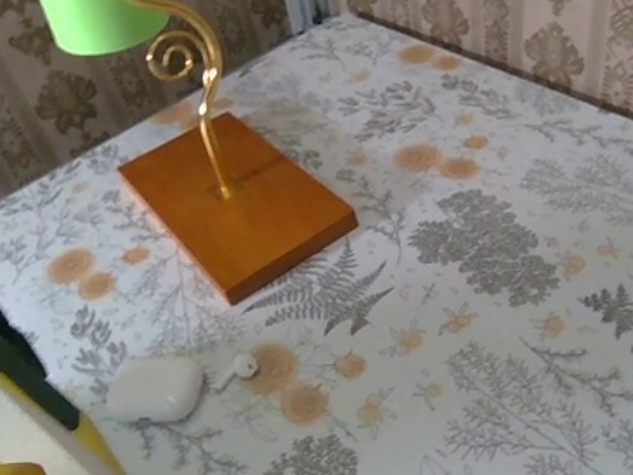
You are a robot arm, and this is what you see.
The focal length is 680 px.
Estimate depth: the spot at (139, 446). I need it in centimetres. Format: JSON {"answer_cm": 44.0}
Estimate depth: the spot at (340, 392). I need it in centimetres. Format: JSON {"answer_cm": 43.6}
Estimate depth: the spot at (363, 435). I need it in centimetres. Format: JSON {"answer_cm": 41.0}
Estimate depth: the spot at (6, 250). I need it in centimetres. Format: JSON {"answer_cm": 61.3}
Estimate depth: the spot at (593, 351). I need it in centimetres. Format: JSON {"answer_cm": 41.7}
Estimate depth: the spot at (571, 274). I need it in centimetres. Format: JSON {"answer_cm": 46.6}
